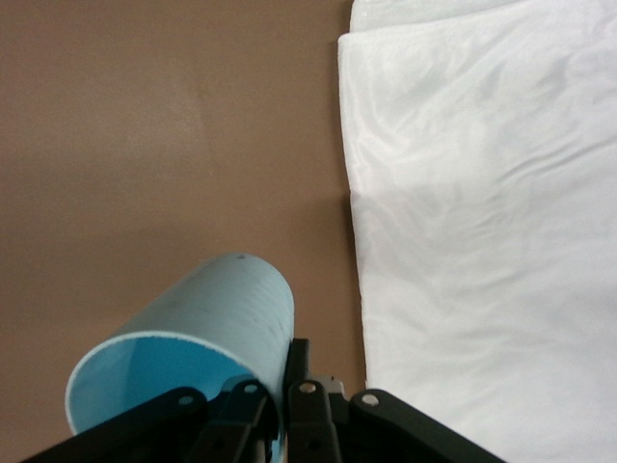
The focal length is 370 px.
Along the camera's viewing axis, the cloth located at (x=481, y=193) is 0.302 m out.
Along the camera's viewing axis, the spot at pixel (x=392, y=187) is 0.300 m out.
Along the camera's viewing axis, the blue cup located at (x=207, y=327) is 0.115 m out.
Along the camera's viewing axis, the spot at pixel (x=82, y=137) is 0.303 m out.
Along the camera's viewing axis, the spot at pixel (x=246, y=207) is 0.318 m out.
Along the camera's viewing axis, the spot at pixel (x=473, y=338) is 0.340 m out.
